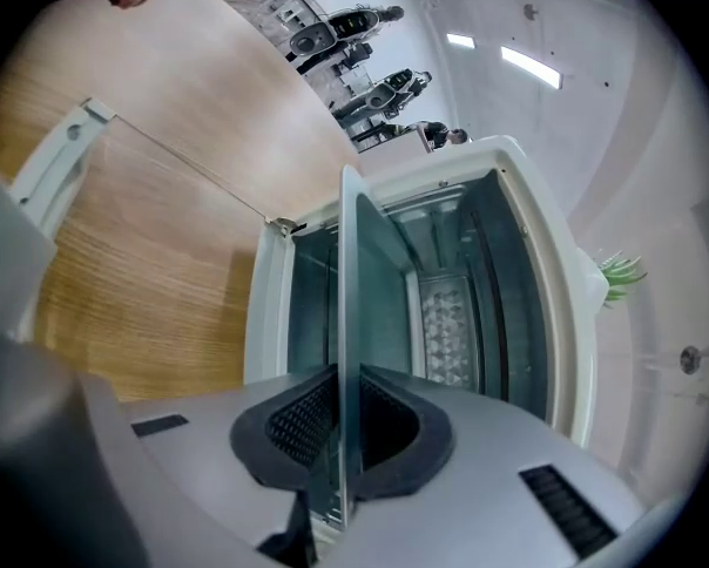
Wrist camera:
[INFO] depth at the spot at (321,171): 329 millimeters
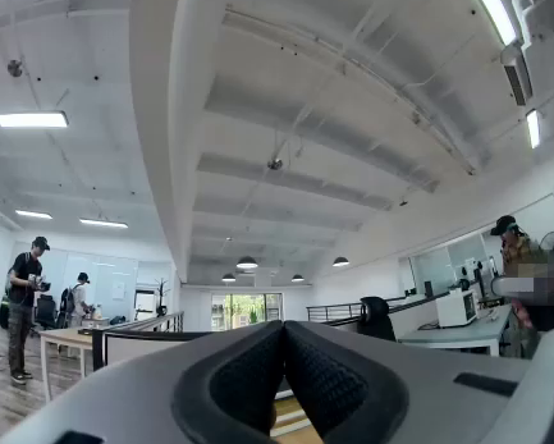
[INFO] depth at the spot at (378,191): 4649 millimeters
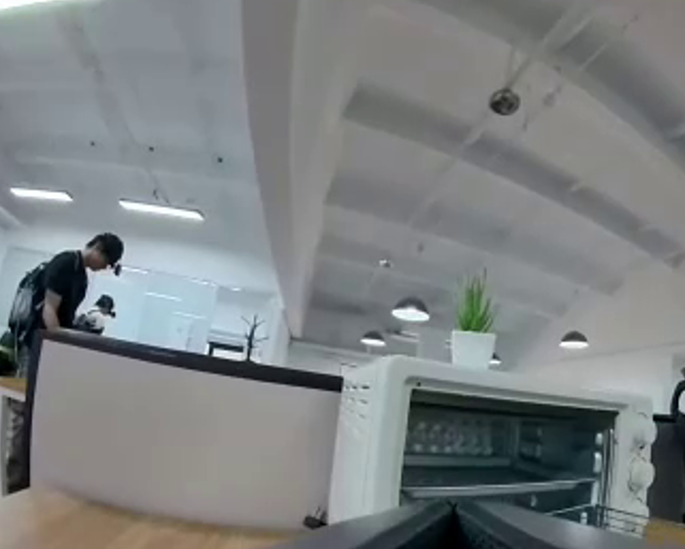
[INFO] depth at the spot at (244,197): 4548 millimeters
